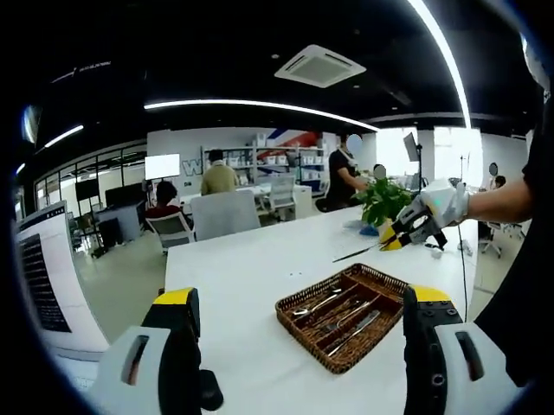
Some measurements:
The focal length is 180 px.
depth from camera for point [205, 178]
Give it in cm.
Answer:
220.9 centimetres.
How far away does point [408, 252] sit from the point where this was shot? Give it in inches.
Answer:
28.9 inches.
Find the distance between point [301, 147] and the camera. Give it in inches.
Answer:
242.0 inches.
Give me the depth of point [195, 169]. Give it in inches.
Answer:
189.9 inches.
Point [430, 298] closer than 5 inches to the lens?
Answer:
Yes.
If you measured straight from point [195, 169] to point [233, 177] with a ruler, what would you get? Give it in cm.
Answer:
332.8 centimetres.
